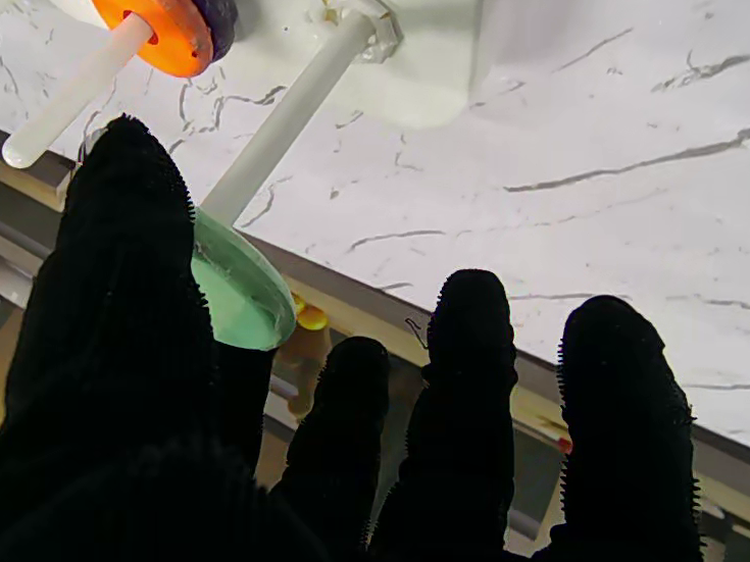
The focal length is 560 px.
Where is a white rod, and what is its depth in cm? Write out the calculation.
Position in the image: (43, 129)
Endpoints: (8, 163), (146, 21)
Apparent size = sqrt((146 - 8)^2 + (163 - 21)^2) = 198 px
True size ≈ 6.4 cm
Depth = focal length * true size / apparent size = 560 * 6.4 / 198 = 18.1 cm
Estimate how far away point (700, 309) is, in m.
0.246
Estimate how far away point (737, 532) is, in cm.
52.0
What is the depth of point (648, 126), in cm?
18.5
